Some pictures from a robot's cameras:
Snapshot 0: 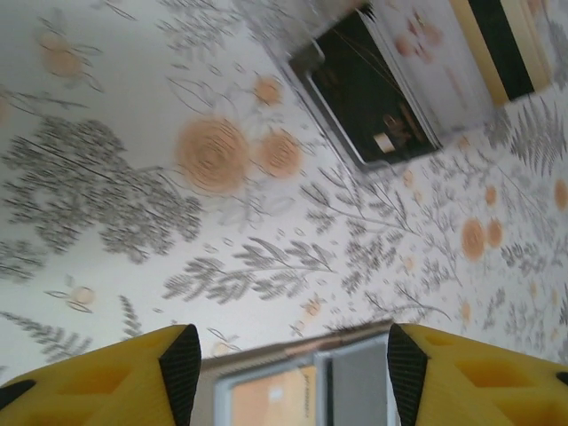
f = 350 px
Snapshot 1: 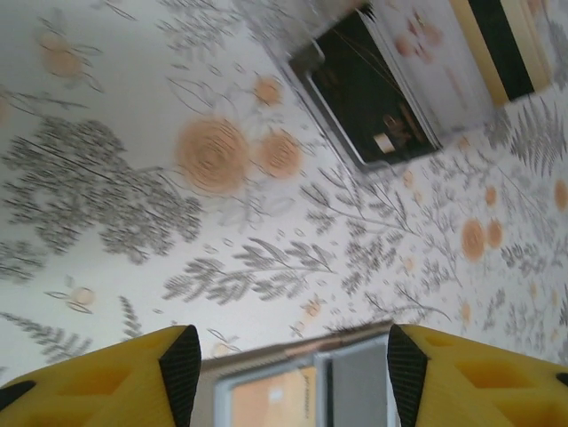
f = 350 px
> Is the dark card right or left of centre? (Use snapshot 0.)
right
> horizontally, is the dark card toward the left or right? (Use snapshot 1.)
right
